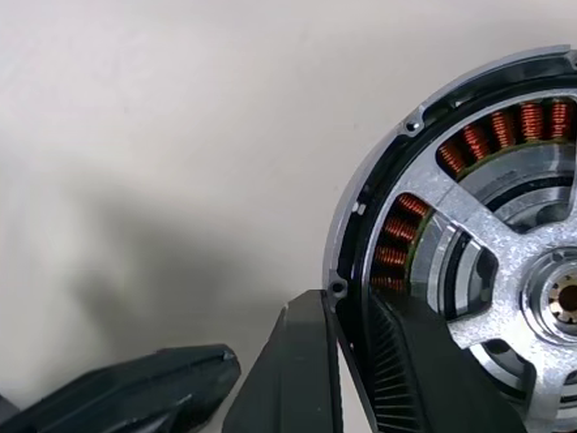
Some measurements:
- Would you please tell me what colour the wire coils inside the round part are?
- The wire coils are a copper orange colour.
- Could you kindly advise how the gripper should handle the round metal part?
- Grip it gently by its solid outer rim and avoid pressing on the exposed windings.
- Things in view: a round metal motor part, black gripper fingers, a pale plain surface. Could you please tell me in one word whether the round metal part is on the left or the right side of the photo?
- Right
- What is the Euclidean distance between pixel [243, 223] and the motor housing @ [396, 181]?
- 4 inches
